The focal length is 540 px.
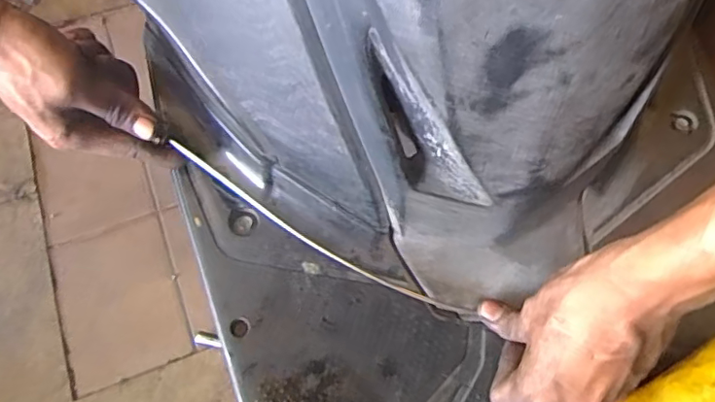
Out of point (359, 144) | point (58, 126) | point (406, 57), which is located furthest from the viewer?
point (58, 126)

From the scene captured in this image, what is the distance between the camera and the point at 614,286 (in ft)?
0.884

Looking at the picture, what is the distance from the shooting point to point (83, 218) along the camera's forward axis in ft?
2.440

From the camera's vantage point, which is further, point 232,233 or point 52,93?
point 232,233

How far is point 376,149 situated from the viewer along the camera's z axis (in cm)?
30.2

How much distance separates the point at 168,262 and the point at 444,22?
23.03 inches

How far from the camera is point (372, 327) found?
1.208 ft

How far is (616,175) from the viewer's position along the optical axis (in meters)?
0.413

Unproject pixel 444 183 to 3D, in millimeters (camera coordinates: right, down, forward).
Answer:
(52, -11, 326)

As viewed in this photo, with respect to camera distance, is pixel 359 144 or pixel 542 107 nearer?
pixel 542 107

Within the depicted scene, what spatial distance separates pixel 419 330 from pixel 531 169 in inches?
5.36

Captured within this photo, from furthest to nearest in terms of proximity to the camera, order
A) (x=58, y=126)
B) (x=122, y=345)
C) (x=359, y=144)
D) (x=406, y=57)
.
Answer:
(x=122, y=345), (x=58, y=126), (x=359, y=144), (x=406, y=57)

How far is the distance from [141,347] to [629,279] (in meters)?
0.575

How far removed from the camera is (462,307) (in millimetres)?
382

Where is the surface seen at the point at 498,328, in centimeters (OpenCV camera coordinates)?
(9.4, 8.5, 36.5)

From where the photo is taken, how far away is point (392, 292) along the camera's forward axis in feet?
1.240

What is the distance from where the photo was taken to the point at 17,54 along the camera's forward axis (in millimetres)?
315

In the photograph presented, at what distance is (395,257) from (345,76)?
15.6 cm

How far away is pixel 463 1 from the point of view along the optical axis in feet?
0.720

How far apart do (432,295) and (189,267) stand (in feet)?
1.372

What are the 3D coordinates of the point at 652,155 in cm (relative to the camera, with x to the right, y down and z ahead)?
(22.3, -3.4, 41.7)

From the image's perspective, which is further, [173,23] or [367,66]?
[173,23]

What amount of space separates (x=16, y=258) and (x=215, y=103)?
1.726ft
